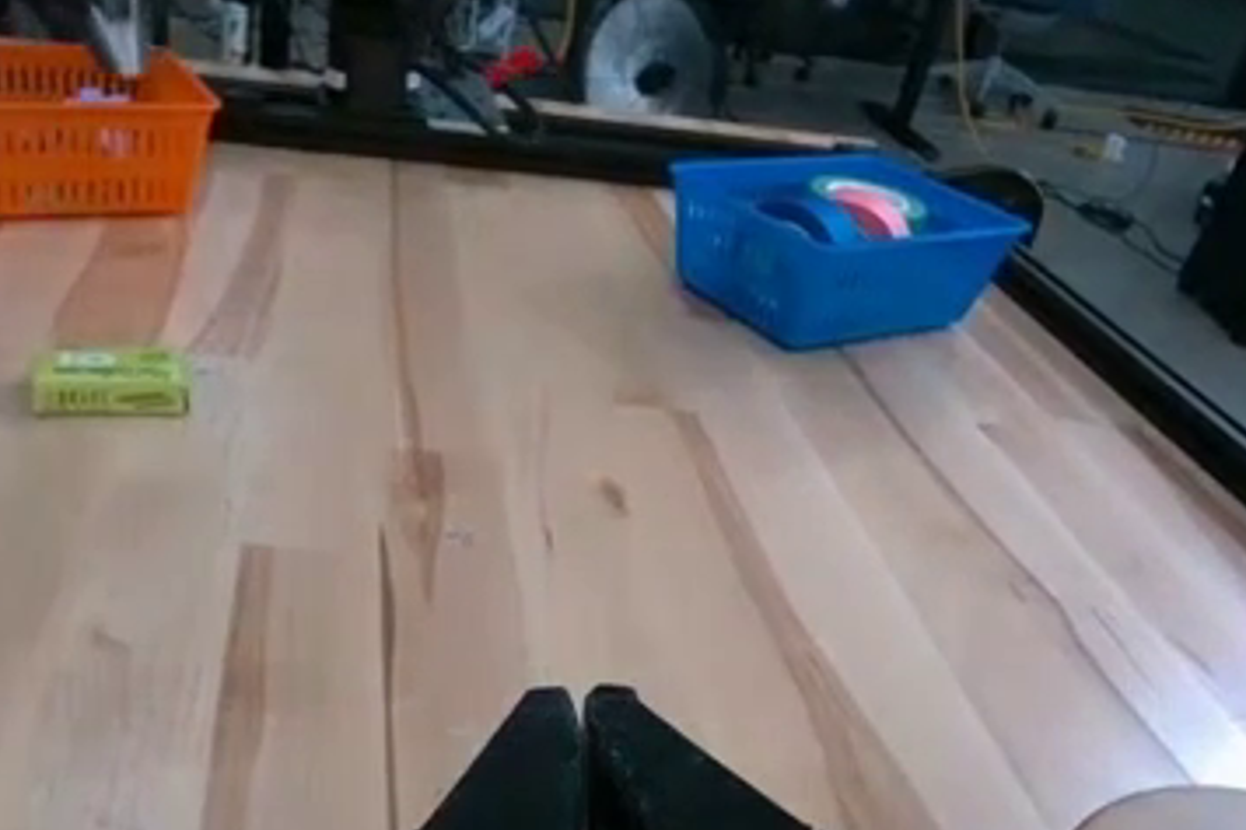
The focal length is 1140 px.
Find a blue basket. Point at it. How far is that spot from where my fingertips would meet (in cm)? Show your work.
Where the fingertips would meet: at (601, 755), depth: about 10.9 cm
Blue basket: at (824, 295), depth: about 50.9 cm
Forward = object depth - fingertip depth = 50.9 - 10.9 = 40.0 cm
Right of the fingertips: about 13.9 cm
Down from the fingertips: about -13.7 cm
Straight-line distance = sqrt(forward^2 + right^2 + down^2) = sqrt(40.0^2 + 13.9^2 + (-13.7)^2) = 44.5 cm
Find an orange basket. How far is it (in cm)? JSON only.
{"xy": [15, 148], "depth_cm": 51.4}
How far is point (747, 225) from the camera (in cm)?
52.3
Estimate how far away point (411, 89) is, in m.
0.701
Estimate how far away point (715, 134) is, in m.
0.765
